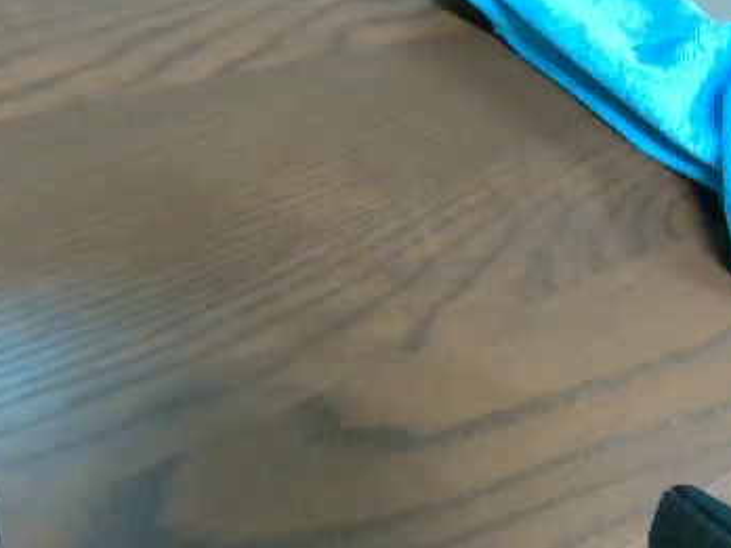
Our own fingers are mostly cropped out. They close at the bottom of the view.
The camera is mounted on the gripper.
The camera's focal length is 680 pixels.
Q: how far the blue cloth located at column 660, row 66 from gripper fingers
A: 14.5 in
